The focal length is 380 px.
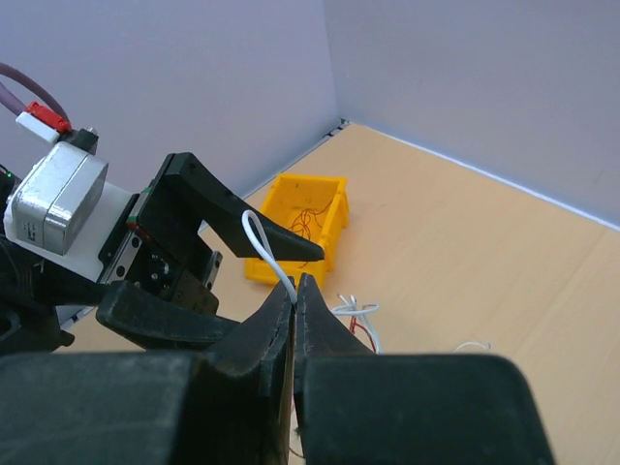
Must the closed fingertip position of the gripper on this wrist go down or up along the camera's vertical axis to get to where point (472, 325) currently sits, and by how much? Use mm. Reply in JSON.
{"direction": "down", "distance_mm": 94}

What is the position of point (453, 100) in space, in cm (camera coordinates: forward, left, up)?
(61.8, -23.0, 21.9)

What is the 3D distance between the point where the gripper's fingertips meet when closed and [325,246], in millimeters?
370

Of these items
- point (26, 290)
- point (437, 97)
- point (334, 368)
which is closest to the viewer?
point (334, 368)

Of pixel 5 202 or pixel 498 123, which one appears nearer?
pixel 5 202

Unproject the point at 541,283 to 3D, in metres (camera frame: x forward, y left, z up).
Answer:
(0.501, -0.303, -0.063)

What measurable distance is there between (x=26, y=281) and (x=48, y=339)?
4.8 cm

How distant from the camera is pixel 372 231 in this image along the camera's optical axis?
0.613 m

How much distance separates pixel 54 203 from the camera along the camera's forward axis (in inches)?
6.61

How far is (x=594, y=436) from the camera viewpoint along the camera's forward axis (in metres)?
0.382

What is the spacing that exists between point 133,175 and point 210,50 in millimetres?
233

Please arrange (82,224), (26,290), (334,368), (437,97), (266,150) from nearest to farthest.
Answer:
(334,368) → (82,224) → (26,290) → (437,97) → (266,150)

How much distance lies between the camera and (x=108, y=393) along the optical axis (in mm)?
32

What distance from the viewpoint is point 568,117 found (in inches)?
19.64

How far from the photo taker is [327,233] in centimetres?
53.1

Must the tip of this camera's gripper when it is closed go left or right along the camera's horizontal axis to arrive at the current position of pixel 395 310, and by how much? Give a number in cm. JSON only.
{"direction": "right", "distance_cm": 11.8}

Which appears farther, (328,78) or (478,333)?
(328,78)

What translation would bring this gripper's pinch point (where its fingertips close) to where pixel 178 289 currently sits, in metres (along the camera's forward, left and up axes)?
(0.099, 0.081, -0.016)

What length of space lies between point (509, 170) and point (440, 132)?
0.135m

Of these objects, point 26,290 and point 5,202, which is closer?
point 5,202

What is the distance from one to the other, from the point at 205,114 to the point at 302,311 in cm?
61.2

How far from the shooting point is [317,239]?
611 mm

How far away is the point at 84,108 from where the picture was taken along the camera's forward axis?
0.520 meters

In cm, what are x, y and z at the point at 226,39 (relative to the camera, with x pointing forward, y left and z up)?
(60.9, 13.7, 31.4)

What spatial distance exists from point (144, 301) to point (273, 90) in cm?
60.0

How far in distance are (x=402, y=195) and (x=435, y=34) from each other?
25.0 cm

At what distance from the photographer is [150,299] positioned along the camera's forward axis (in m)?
0.205
